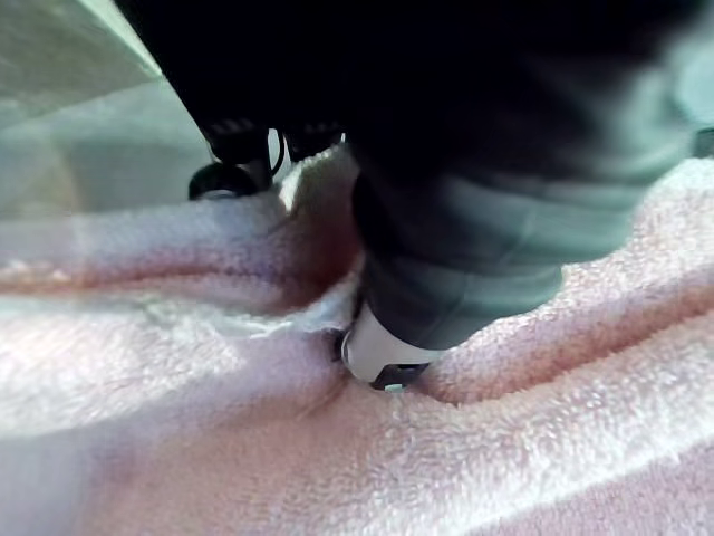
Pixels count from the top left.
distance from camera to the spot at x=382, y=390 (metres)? 0.088 metres.
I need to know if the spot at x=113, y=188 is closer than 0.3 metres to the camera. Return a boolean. True
